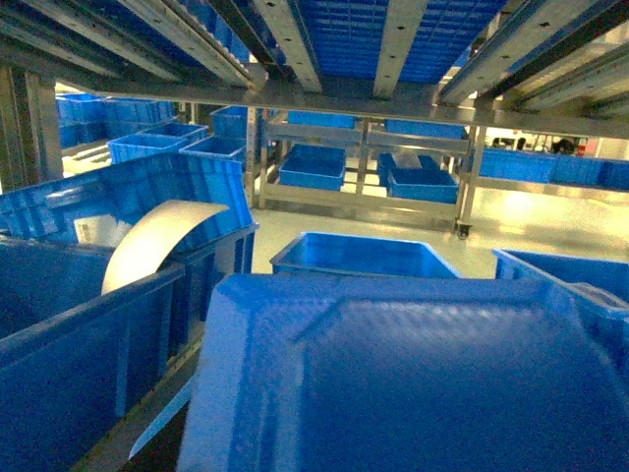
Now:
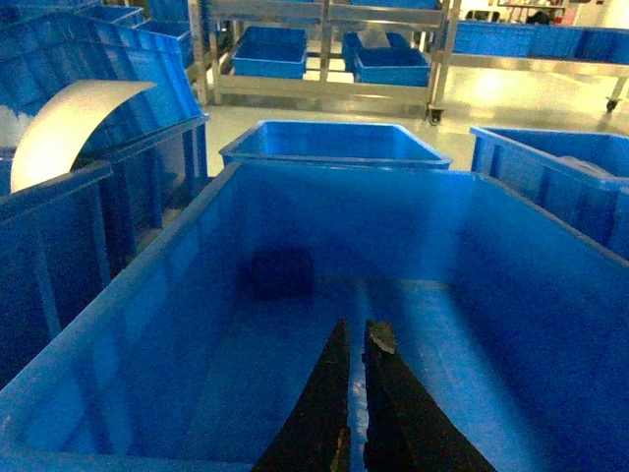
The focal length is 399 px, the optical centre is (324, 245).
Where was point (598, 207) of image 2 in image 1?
[608, 335]
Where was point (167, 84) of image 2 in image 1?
[230, 199]
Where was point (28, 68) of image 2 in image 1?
[135, 189]
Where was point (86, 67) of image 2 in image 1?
[176, 189]
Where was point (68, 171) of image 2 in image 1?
[154, 272]
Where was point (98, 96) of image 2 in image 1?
[184, 215]
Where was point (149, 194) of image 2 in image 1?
[204, 290]
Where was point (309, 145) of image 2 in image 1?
[344, 255]
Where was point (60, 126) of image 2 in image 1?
[152, 236]
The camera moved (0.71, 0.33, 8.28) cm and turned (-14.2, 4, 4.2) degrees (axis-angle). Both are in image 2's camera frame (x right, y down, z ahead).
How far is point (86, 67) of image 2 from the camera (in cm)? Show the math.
Match in image 1: (176, 189)
Lens distortion: small
Without the rotation = (176, 189) rotated by (14.2, -4, -4.2) degrees = (124, 92)
Disparity in x = 124 − 86 = 38 px
Pixels from centre = 124 − 324 = -200 px
Depth = (focal length × move right − pixels from centre × move ahead) ÷ disparity = (399 × 0.71 − (-200) × 8.28) ÷ 38 = (283.29 − (-1656)) ÷ 38 = 1939.29 ÷ 38 = 51.0 cm
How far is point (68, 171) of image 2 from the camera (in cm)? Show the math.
Match in image 1: (154, 272)
Lens distortion: small
Without the rotation = (154, 272) rotated by (14.2, -4, -4.2) degrees = (117, 186)
Disparity in x = 117 − 68 = 49 px
Pixels from centre = 117 − 324 = -207 px
Depth = (focal length × move right − pixels from centre × move ahead) ÷ disparity = (399 × 0.71 − (-207) × 8.28) ÷ 49 = (283.29 − (-1713.96)) ÷ 49 = 1997.25 ÷ 49 = 40.8 cm
